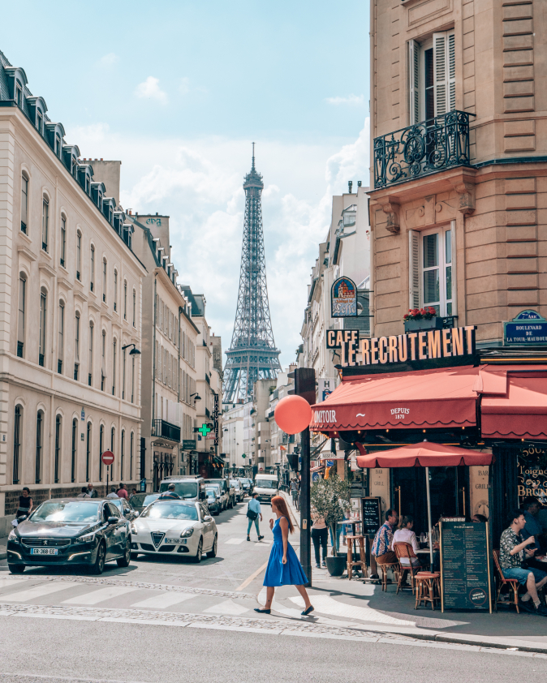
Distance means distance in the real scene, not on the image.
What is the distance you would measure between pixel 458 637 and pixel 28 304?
20.2 meters

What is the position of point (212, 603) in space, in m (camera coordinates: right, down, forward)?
(-0.91, 3.91, 12.91)

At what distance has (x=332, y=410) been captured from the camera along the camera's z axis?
14.5 metres

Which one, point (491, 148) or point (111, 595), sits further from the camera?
point (491, 148)

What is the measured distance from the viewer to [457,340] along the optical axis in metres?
15.0

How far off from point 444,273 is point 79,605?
9003 mm

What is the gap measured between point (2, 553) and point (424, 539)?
10.1m

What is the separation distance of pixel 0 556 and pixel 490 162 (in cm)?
1337

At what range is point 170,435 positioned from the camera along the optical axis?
5538 cm

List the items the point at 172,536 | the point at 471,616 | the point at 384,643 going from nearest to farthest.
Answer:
the point at 384,643
the point at 471,616
the point at 172,536

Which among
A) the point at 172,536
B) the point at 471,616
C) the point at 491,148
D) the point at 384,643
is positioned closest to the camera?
the point at 384,643

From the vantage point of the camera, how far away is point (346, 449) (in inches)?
681

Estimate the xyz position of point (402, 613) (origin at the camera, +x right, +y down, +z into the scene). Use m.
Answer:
(1.81, 3.81, 12.13)

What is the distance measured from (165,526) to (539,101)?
39.4ft

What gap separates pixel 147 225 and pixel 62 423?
105 ft

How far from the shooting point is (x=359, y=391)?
50.2 ft

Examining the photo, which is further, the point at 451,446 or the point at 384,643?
the point at 451,446

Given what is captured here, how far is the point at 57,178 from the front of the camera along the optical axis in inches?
1212

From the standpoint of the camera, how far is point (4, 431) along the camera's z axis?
24.6m

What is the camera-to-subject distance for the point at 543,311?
48.9 ft

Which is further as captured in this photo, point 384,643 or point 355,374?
point 355,374

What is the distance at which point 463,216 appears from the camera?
52.3ft

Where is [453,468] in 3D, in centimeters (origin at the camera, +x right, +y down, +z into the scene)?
(317, 224, 1526)
